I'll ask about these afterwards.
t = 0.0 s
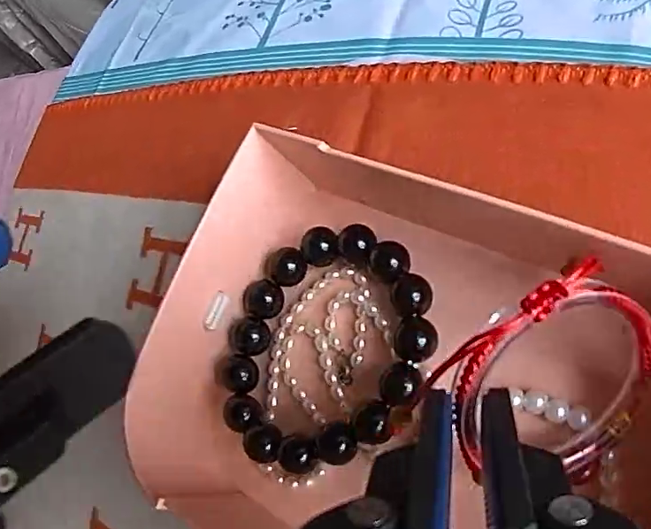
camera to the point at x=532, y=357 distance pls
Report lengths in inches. ~6.3 inches
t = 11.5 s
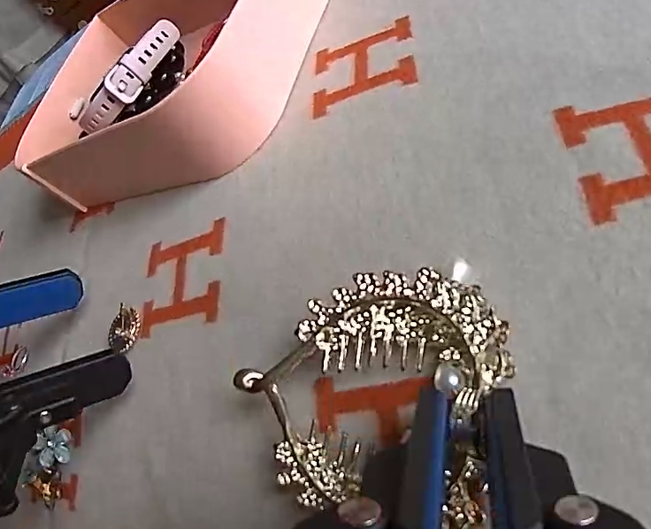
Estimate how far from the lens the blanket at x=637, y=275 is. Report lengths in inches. ~4.6 inches
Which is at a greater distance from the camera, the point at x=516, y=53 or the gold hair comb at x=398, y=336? the point at x=516, y=53
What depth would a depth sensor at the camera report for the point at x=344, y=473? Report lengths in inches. ~5.3 inches
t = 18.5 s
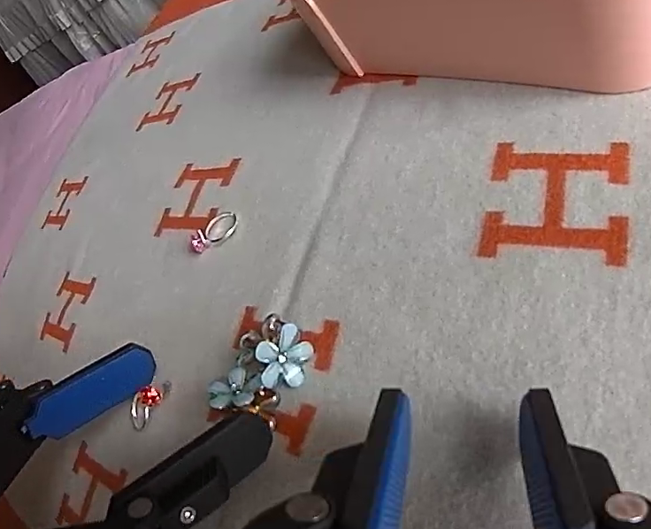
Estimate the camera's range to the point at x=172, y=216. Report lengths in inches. ~10.3 inches
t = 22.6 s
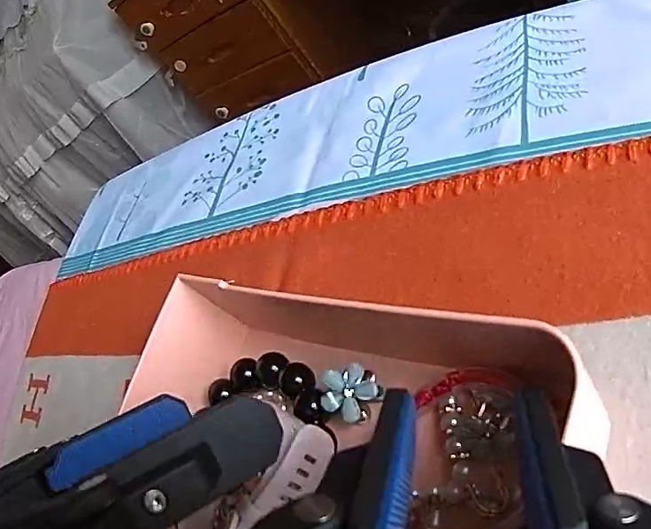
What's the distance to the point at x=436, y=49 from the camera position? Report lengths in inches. ~12.0 inches
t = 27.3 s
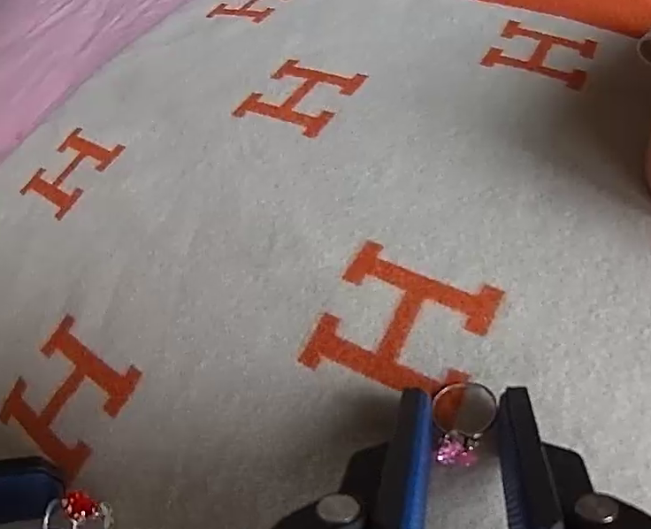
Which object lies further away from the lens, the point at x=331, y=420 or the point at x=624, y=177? the point at x=624, y=177
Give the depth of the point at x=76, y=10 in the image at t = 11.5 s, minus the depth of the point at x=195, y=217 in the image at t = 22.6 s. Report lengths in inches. 31.6 inches
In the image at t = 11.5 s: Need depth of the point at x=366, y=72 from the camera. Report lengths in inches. ~8.1 inches
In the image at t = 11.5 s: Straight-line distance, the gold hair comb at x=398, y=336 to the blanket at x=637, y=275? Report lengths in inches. ~2.5 inches
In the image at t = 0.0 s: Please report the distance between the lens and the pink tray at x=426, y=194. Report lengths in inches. ~6.2 inches
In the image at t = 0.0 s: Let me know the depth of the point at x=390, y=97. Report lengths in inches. ~8.8 inches
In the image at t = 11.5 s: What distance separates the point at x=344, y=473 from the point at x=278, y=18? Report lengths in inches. ~7.1 inches
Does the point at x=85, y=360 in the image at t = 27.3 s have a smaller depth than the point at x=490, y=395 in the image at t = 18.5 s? no
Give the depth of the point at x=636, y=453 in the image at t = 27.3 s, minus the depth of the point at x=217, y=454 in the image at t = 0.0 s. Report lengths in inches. -3.9 inches
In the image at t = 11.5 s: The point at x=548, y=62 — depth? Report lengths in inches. ~6.3 inches
